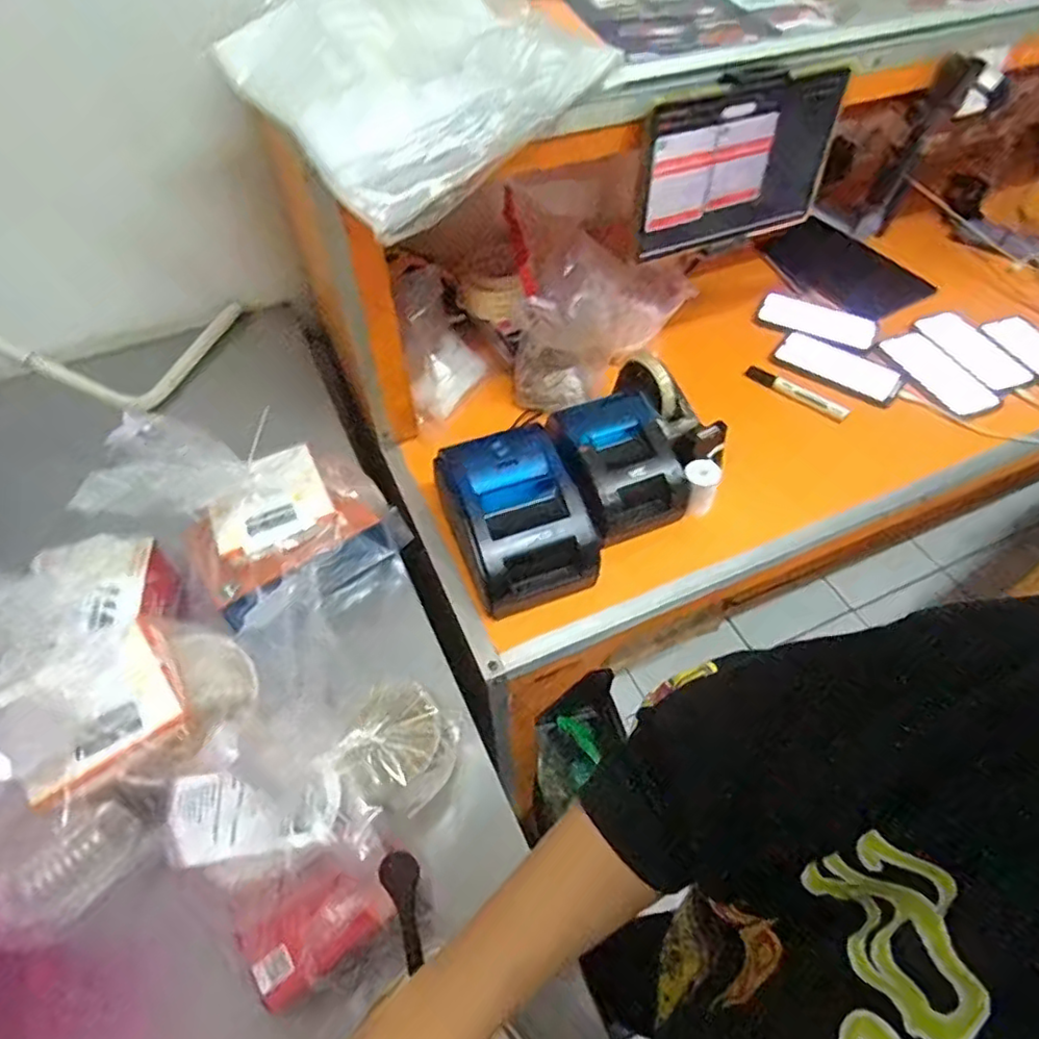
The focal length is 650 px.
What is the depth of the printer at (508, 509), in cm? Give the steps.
Edge pixels: (484, 436), (553, 599)
True size across the view ≈ 18.7 cm
Size in pixels = √((553 − 484)² + (599 − 436)²) = 177 px
Depth = focal length × true size / size in pixels = 650 × 18.7 / 177 = 68.7 cm
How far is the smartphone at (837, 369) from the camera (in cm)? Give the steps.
Edge pixels: (779, 345), (898, 393)
True size across the view ≈ 18.1 cm
Size in pixels = √((898 − 779)² + (393 − 345)²) = 128 px
Depth = focal length × true size / size in pixels = 650 × 18.1 / 128 = 91.9 cm
